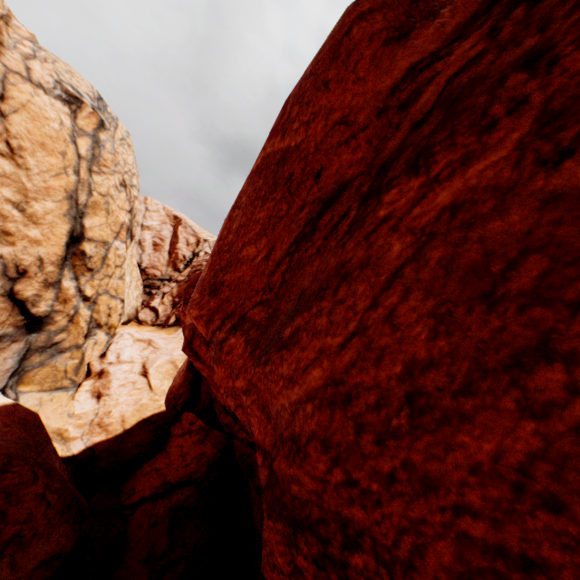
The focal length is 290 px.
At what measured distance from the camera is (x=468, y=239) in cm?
172

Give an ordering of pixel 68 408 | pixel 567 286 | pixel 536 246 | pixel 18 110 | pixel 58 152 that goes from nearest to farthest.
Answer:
pixel 567 286 → pixel 536 246 → pixel 18 110 → pixel 58 152 → pixel 68 408

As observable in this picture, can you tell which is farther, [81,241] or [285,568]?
[81,241]

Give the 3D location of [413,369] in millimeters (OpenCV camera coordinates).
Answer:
(708, 454, 1659)

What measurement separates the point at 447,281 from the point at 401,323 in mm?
363

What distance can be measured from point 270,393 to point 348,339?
100 centimetres

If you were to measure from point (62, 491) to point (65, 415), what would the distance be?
1560 cm

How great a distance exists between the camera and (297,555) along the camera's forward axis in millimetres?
2025

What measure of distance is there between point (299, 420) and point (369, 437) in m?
0.55

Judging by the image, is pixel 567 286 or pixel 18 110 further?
pixel 18 110

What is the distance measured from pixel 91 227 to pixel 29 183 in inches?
160

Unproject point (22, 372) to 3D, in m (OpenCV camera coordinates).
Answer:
(-14.74, 4.56, 15.96)

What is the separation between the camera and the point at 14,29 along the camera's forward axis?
14.1m

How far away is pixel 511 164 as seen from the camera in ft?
5.61

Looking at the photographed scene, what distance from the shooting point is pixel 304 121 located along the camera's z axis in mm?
3045

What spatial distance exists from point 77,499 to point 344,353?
5.95 metres

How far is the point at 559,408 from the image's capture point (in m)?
1.21

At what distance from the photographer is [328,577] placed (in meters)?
1.79

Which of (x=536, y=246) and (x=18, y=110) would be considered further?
(x=18, y=110)

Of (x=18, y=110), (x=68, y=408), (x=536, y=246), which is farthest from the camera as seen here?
(x=68, y=408)

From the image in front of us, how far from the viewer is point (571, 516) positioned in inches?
45.1

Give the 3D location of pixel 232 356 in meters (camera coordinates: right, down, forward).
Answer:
(-0.70, 0.81, 3.52)

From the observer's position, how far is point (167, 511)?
15250 millimetres
